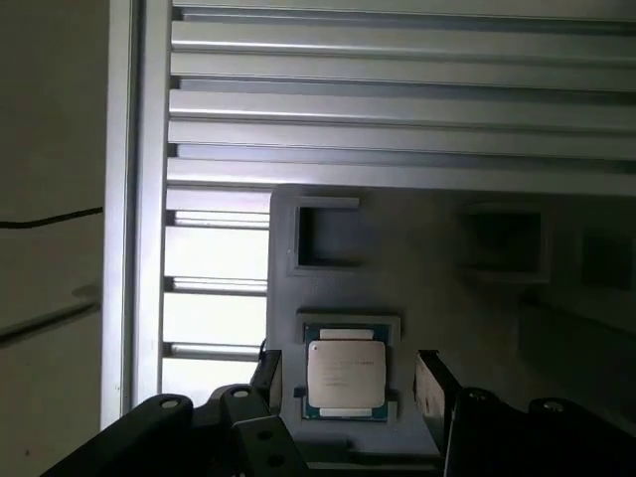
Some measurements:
Between the point at (48, 119) and the cpu near (345, 376), the one that comes first in depth is the cpu near (345, 376).
Looking at the point at (19, 392) and the point at (373, 66), what sits nearer the lens is the point at (373, 66).
From the lens, the point at (338, 340) is about 21.3 centimeters away.
Of the point at (83, 333) and the grey tray near (427, 249), the lower depth value goes to the grey tray near (427, 249).
The point at (553, 36) sits 22.5 centimeters from the camera.
The point at (151, 343) is at a depth of 23.6 centimeters.
The real-world distance between the grey tray near (427, 249) and the cpu near (345, 376) is approximately 8.4 centimeters.
The segment joining the point at (48, 119) and the point at (19, 392) has a length of 76.6 centimeters.
